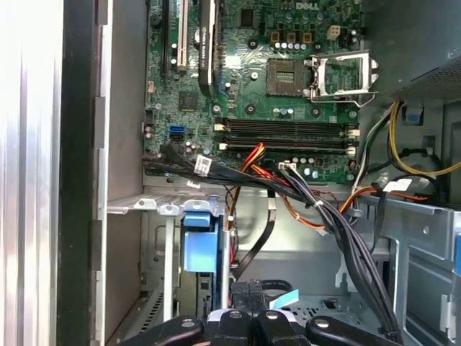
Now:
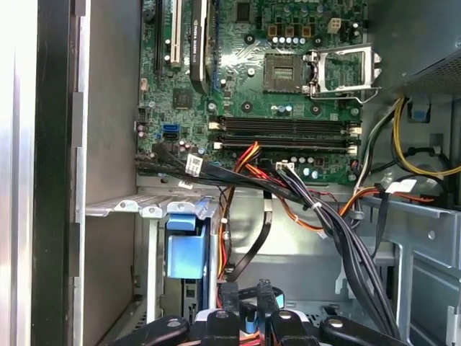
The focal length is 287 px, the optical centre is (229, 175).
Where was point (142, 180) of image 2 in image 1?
[149, 180]
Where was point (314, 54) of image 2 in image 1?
[314, 59]
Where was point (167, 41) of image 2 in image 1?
[173, 45]
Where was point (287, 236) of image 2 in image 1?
[288, 233]
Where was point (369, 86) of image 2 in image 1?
[366, 91]
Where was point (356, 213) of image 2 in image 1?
[355, 210]
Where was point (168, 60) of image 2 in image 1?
[175, 64]
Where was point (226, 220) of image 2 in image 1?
[232, 218]
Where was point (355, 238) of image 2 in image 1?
[355, 235]
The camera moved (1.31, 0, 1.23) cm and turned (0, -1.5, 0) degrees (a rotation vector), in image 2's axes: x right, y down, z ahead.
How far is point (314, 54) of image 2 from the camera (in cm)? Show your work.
Match in image 1: (314, 59)
Lens distortion: small
Corrected for the turn = (314, 59) rotated by (0, 1.5, 0) degrees = (322, 58)
Shift in x = 322 - 314 = 8 px, too small to triangulate
Depth: about 30.7 cm
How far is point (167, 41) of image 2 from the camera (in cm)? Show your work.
Match in image 1: (173, 45)
Lens distortion: small
Corrected for the turn = (173, 45) rotated by (0, 1.5, 0) degrees = (181, 46)
Shift in x = 181 - 167 = 14 px
Pixels from centre = 181 - 229 = -48 px
Depth = (focal length * move right - pixels from centre * move ahead) / shift = (287 * 1.31 - (-48) * 1.23) / 14 = (375.97 - (-59.04)) / 14 = 435.01 / 14 = 31.1 cm
